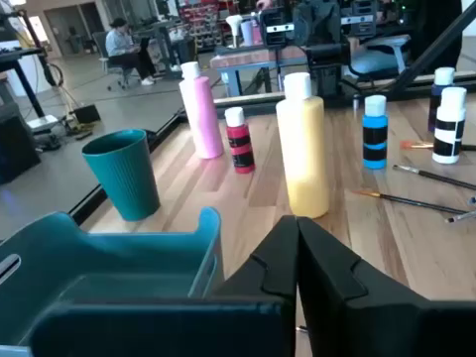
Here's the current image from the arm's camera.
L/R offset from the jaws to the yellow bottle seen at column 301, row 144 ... right by 1.0 inches
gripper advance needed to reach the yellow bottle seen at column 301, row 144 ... 9.3 inches
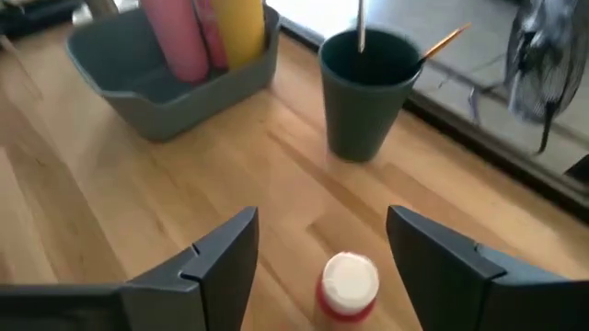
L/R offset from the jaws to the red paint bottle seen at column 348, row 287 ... right by 0.5 inches
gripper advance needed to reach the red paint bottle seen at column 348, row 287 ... 0.6 inches
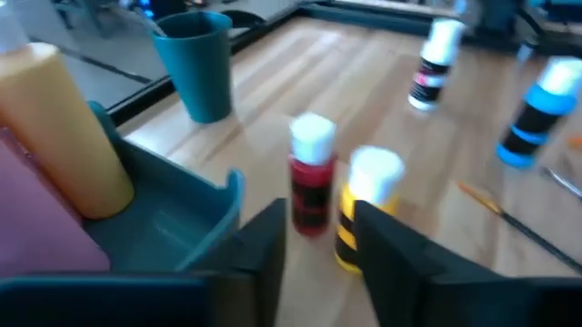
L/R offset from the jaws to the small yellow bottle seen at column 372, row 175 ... right by 1.2 inches
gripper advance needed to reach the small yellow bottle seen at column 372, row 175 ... 1.8 inches
